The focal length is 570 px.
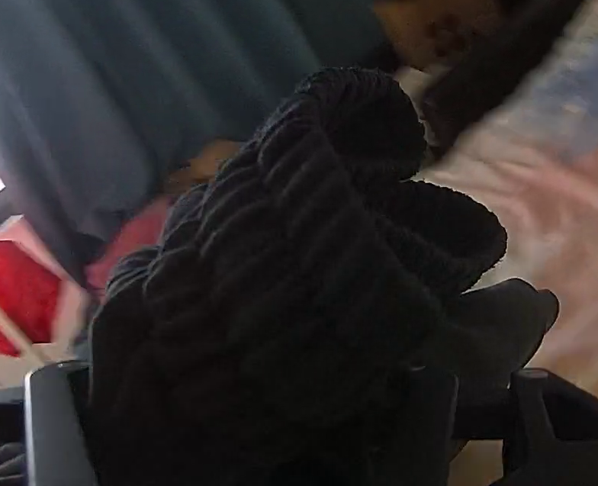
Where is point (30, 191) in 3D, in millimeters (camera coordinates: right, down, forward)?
(-698, -129, 1364)

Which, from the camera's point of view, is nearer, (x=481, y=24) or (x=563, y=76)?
(x=563, y=76)

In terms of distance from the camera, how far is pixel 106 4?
133.9 centimetres

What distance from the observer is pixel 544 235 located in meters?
0.428

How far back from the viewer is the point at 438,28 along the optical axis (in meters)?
1.301

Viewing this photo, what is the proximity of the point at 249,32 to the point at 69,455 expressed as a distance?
1.491 metres

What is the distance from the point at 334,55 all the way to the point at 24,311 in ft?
3.372

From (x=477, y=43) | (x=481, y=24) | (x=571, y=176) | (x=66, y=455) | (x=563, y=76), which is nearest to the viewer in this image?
(x=66, y=455)

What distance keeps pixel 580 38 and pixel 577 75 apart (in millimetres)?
96

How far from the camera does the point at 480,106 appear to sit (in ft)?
2.862

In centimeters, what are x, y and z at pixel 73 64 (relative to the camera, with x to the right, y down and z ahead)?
(-57.5, -45.8, 132.8)

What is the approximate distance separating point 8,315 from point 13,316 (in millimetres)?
13

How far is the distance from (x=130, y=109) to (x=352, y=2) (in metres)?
0.664

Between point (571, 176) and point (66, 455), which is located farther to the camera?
point (571, 176)

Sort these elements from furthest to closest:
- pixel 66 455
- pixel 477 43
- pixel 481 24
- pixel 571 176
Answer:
pixel 481 24, pixel 477 43, pixel 571 176, pixel 66 455

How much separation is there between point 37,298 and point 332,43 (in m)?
0.997

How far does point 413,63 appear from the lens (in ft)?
4.425

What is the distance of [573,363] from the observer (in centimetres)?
31.9

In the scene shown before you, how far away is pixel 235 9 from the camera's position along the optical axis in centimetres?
141.3

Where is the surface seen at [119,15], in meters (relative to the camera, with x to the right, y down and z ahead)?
(-0.463, -0.595, 1.349)

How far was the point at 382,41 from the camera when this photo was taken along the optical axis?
148.5 cm

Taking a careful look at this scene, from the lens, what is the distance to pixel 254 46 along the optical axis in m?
1.447

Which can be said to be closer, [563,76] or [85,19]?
[563,76]
